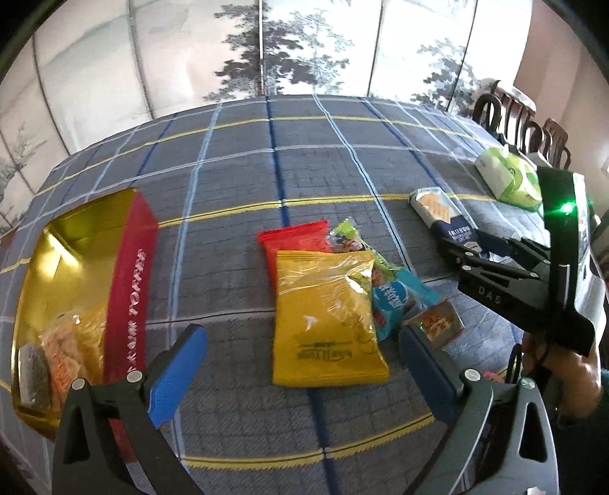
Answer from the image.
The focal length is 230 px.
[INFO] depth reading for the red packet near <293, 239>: 194 mm
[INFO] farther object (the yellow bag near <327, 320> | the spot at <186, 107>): The spot at <186, 107>
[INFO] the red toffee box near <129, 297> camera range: 139 mm
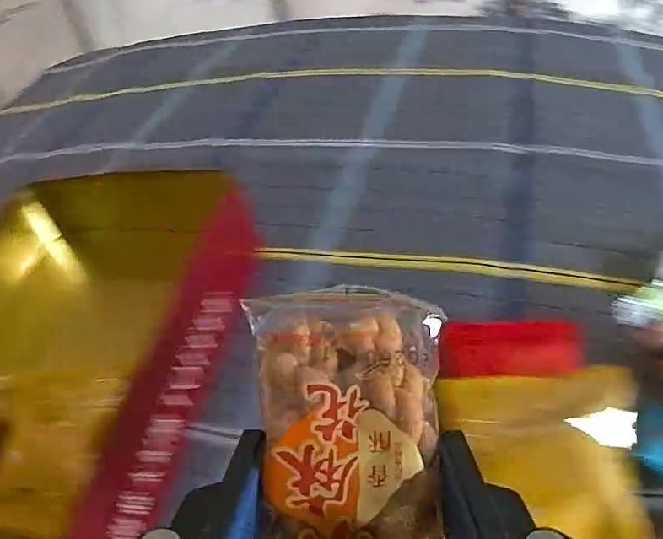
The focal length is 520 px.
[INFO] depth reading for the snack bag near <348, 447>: 101 mm
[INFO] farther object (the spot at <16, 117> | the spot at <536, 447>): The spot at <16, 117>
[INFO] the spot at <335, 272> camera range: 267 mm
